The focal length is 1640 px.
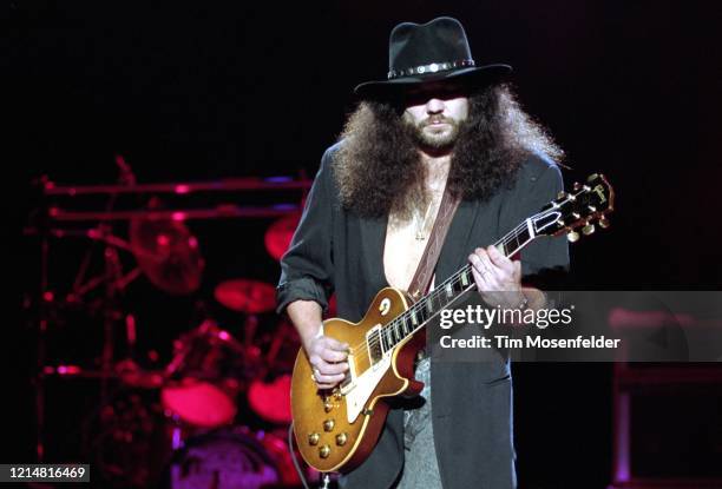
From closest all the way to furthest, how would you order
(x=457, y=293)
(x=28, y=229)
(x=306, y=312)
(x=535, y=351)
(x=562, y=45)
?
(x=457, y=293) < (x=306, y=312) < (x=535, y=351) < (x=562, y=45) < (x=28, y=229)

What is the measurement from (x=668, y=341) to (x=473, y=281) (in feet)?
15.7

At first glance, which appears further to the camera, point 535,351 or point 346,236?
point 535,351

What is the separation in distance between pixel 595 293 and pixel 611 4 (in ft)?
5.75

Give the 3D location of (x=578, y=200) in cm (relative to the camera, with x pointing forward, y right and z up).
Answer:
(449, 59, 12)

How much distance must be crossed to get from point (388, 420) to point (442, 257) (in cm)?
53

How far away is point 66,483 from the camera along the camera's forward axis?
12328mm

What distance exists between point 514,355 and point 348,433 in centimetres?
79

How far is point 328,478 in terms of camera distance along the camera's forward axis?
535 centimetres

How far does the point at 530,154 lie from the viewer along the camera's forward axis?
204 inches

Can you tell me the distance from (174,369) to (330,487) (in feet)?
24.7

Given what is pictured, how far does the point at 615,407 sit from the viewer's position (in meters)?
9.34

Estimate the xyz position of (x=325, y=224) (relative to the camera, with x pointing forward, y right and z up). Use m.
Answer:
(5.79, -0.13, 0.07)

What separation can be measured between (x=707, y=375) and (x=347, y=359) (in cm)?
434

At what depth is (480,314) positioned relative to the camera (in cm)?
482

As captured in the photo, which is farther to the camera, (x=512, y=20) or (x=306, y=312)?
(x=512, y=20)

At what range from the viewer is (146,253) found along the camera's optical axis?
43.0 feet

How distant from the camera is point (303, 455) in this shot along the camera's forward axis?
17.9 ft

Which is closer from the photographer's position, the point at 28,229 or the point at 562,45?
the point at 562,45

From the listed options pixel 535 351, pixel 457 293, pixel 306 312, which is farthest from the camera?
pixel 535 351

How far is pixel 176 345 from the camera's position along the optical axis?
1308 centimetres

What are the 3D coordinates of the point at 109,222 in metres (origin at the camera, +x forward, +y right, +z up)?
(14.00, -2.15, 0.19)

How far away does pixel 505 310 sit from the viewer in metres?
4.50
